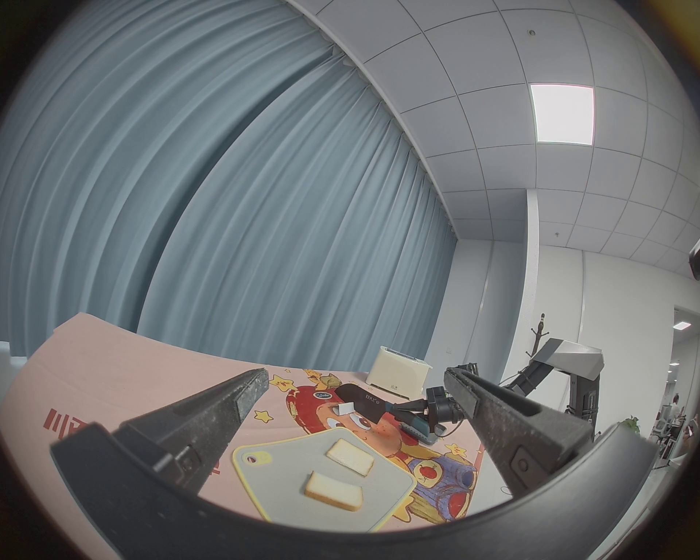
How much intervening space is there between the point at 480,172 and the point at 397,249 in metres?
1.37

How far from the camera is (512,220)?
6.711ft

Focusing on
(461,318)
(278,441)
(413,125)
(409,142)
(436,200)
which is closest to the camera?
(278,441)

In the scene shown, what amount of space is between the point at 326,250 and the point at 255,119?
34.19 inches

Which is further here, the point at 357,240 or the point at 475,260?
the point at 475,260

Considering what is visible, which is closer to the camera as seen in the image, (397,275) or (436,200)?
(397,275)

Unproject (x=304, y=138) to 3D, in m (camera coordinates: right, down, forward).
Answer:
(-0.278, -0.870, 0.993)

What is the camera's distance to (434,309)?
2.67 meters

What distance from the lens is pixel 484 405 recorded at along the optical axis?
0.198ft

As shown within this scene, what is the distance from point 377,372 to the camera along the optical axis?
718mm

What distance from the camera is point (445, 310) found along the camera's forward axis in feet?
9.16

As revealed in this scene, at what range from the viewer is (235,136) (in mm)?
703

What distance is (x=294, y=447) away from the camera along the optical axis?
0.788ft

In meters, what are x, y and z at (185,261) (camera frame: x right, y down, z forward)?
(-0.730, -0.077, 0.678)

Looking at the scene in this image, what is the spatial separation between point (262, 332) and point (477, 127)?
7.894ft

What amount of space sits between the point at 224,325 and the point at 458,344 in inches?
113.20

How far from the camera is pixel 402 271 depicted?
74.34 inches

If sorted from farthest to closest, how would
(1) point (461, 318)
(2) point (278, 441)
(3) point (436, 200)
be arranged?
(1) point (461, 318)
(3) point (436, 200)
(2) point (278, 441)

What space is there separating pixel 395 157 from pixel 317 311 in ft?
5.11

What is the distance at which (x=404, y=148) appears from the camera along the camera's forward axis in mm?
1697

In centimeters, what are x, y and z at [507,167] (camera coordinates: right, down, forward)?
(165.8, -117.1, 144.6)

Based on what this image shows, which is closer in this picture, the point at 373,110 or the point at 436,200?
the point at 373,110

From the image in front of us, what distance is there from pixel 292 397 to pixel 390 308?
1.52m
